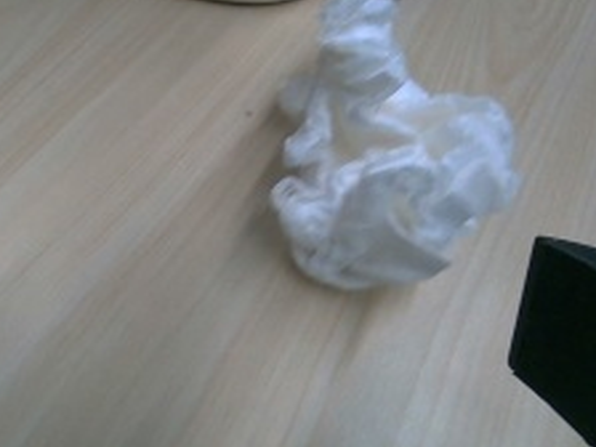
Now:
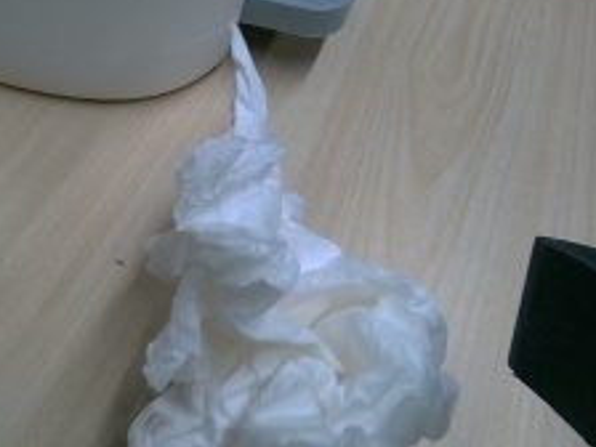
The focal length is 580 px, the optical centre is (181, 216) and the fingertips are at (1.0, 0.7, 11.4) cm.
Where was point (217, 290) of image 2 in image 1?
[344, 94]
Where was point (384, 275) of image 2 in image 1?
[467, 98]
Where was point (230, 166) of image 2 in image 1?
[362, 3]
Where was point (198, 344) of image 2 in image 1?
[327, 130]
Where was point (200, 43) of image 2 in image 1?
out of view
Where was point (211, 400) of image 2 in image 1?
[332, 176]
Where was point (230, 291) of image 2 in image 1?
[355, 91]
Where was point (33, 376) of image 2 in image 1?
[185, 178]
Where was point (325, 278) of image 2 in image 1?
[421, 102]
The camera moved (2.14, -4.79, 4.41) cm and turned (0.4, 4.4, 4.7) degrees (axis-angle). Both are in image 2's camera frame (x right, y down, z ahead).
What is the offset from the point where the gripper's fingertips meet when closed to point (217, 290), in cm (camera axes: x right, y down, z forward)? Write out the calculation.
In image 1: (344, 94)
Lens distortion: small
With the camera's turn undone = (344, 94) rotated by (-0.4, -4.4, -4.7) degrees = (287, 89)
Shift in y = 89 - 290 = -201 px
Pixels from centre = 89 - 216 = -127 px
Depth = (focal length × move down - pixels from centre × move ahead) / shift = (580 × (-4.79) - (-127) × 4.41) / (-201) = (-2778.2 - (-560.07)) / (-201) = -2218.13 / (-201) = 11.0 cm
Right of the camera = (x - centre x) × depth / focal length = (217 - 181) × 11.0 / 580 = 0.7 cm
Down from the camera = (y - centre y) × depth / focal length = (290 - 216) × 11.0 / 580 = 1.4 cm
Offset = (right, down, depth) - fingertips = (0.7, 1.4, 11.0) - (1.0, 0.7, 11.4) = (-0.3, 0.7, -0.4) cm
Between the fingers? yes
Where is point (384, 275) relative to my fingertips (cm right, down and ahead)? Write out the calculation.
In image 1: (467, 98)
Lens distortion: small
With the camera's turn undone = (467, 98) rotated by (-0.4, -4.4, -4.7) degrees = (403, 86)
Shift in y = 86 - 275 = -189 px
Pixels from centre = 86 - 216 = -130 px
Depth = (focal length × move down - pixels from centre × move ahead) / shift = (580 × (-4.79) - (-130) × 4.41) / (-189) = (-2778.2 - (-573.3)) / (-189) = -2204.9 / (-189) = 11.7 cm
Right of the camera = (x - centre x) × depth / focal length = (384 - 181) × 11.7 / 580 = 4.1 cm
Down from the camera = (y - centre y) × depth / focal length = (275 - 216) × 11.7 / 580 = 1.2 cm
Offset = (right, down, depth) - fingertips = (4.1, 1.2, 11.7) - (1.0, 0.7, 11.4) = (3.1, 0.5, 0.3) cm
Between the fingers? maybe
